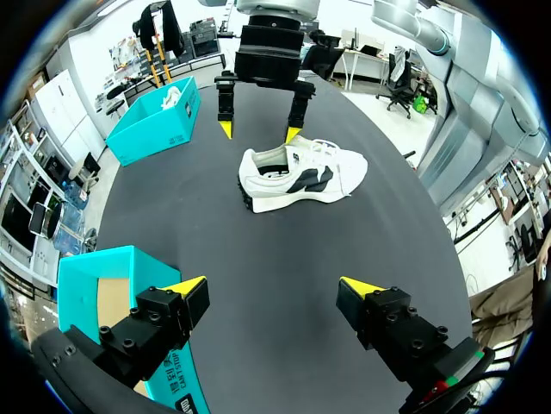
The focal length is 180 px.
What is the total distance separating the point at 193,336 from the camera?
0.802ft

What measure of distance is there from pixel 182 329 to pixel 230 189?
363 millimetres

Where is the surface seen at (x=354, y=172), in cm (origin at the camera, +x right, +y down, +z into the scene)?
(17.1, -8.2, 35.6)

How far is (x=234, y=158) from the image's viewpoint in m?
0.457

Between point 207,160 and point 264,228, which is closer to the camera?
point 264,228

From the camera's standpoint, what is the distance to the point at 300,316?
10.44 inches

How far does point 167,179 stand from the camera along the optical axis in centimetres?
43.3

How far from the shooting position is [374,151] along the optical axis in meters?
0.463

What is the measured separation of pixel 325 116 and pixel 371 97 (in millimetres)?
2732

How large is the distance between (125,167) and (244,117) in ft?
1.565

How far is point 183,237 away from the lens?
1.133 feet

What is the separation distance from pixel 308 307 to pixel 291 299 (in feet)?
0.107

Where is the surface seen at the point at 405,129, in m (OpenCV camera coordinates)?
(1.805, -1.115, 1.819)

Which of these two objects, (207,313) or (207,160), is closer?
(207,313)

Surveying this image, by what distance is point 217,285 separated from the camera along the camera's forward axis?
29.6 centimetres

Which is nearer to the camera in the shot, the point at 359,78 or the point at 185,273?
the point at 185,273

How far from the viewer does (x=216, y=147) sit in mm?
488

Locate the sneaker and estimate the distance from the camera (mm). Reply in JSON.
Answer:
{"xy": [301, 172], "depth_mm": 317}
